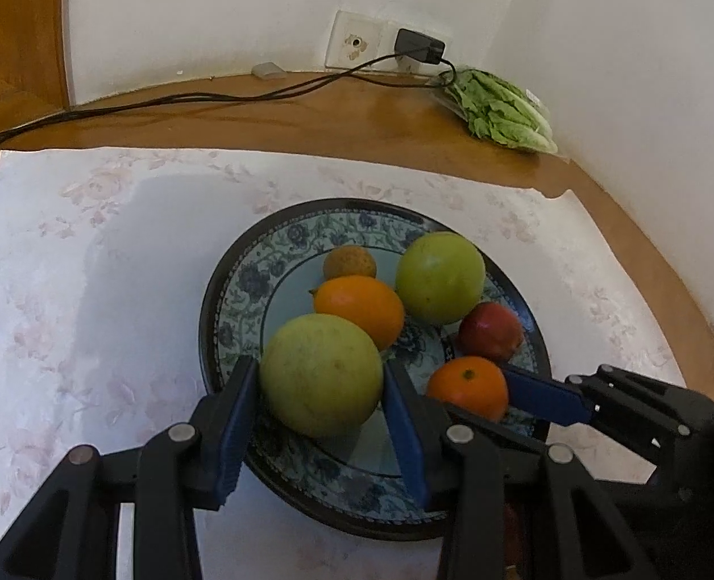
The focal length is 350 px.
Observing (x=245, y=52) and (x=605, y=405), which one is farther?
(x=245, y=52)

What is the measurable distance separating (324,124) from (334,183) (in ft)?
0.35

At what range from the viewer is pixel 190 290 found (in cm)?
15.1

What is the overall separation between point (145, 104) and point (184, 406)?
0.29 meters

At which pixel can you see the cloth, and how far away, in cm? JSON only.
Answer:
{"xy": [47, 297], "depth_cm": 11.8}

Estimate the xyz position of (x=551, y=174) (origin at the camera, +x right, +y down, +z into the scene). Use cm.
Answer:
(29.1, -16.3, 43.7)

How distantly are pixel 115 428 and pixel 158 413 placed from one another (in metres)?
0.02

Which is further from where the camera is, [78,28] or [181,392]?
[78,28]

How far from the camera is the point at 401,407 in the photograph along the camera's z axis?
9.4 cm

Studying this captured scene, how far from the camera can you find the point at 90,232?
0.15 meters

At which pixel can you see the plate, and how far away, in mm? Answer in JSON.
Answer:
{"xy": [274, 252], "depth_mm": 166}

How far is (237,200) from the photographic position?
0.20 metres

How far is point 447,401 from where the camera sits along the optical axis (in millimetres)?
129

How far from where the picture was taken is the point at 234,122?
27.1 centimetres

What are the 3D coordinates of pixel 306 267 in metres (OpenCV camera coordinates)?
(-0.025, -0.011, 0.173)

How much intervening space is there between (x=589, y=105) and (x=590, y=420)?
2.086 feet

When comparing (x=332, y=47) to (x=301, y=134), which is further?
(x=332, y=47)

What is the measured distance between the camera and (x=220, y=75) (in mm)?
329

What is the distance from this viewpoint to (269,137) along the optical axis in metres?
0.27

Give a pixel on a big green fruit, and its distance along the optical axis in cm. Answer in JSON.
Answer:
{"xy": [322, 375], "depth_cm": 10.0}

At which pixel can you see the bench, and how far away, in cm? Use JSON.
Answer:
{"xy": [332, 116], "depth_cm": 32.5}
